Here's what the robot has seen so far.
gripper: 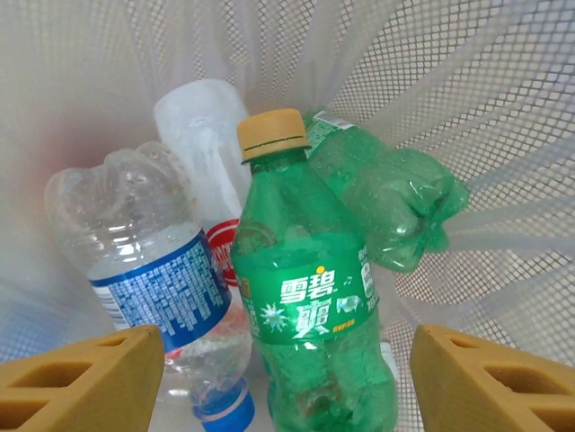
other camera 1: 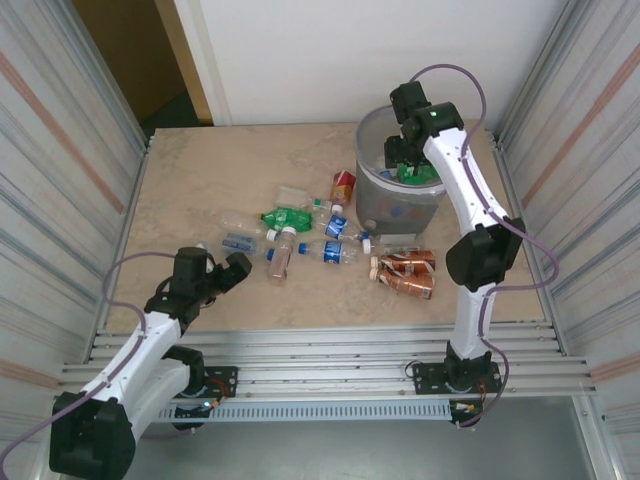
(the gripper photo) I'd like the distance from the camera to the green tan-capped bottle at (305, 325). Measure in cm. Depth: 14 centimeters.
